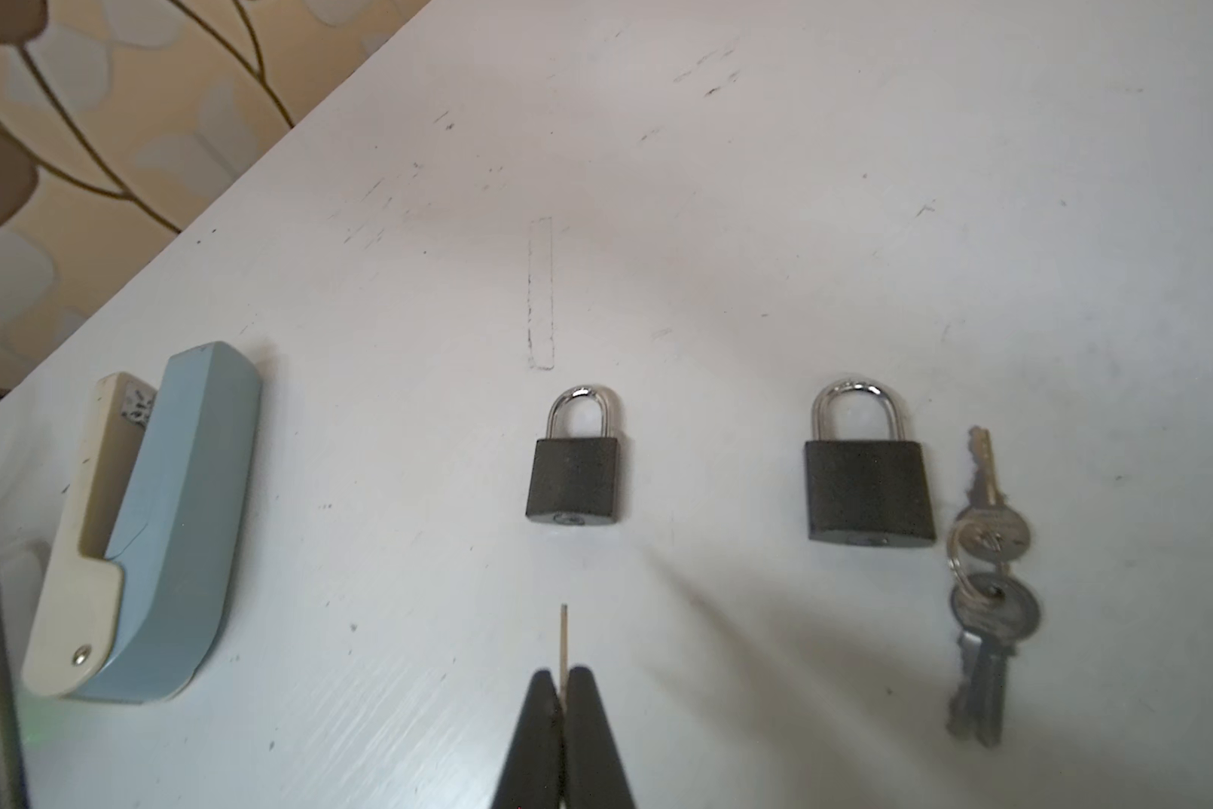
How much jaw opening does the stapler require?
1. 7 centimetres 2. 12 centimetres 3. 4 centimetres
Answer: 1
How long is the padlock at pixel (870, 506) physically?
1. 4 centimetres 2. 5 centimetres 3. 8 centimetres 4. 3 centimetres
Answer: 2
